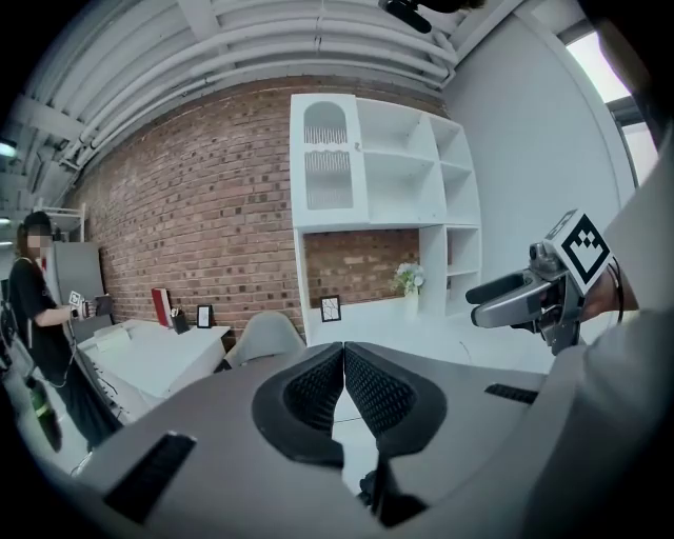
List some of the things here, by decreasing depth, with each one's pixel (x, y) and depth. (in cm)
1. white chair: [266, 334]; 85.6 cm
2. black picture frame: [206, 310]; 82.7 cm
3. white flower vase: [412, 299]; 81.8 cm
4. white shelf cabinet: [356, 163]; 57.7 cm

